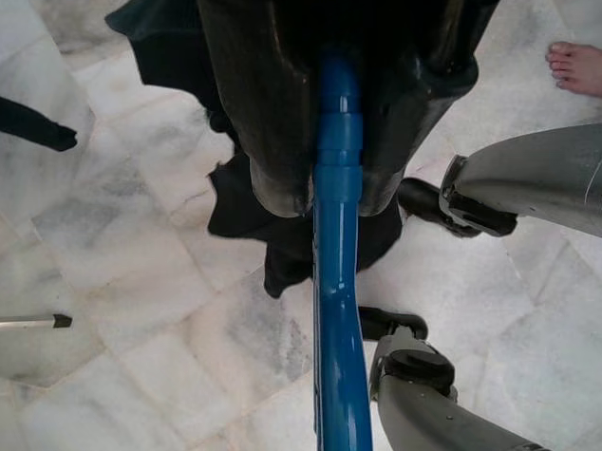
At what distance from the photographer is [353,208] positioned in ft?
0.24

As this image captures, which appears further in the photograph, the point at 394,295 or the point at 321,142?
the point at 394,295

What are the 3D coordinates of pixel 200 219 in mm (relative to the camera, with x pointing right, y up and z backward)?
(-215, 12, -807)

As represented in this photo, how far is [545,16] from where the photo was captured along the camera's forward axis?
794 mm

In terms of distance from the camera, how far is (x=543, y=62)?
79.5 centimetres

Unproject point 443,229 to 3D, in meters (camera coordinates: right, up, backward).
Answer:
(0.290, -0.008, -0.767)

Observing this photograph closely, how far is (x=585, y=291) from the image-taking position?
0.77 metres

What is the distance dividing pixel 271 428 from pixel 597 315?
721 mm

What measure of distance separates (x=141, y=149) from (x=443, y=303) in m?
0.71

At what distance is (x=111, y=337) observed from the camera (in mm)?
812

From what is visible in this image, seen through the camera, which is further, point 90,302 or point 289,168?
point 90,302

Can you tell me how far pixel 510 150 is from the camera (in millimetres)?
356

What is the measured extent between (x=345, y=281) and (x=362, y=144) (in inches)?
1.05

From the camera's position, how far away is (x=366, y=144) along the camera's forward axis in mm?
71

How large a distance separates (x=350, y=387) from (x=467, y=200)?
41.6 cm

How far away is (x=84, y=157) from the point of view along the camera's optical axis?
81.7 cm

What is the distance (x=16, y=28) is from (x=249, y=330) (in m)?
0.83

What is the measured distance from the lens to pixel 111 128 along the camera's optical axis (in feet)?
2.67

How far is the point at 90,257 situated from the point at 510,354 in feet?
3.00

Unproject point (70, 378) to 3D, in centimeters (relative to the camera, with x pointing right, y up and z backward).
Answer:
(-50.5, -33.5, -81.5)

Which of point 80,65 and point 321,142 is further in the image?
point 80,65
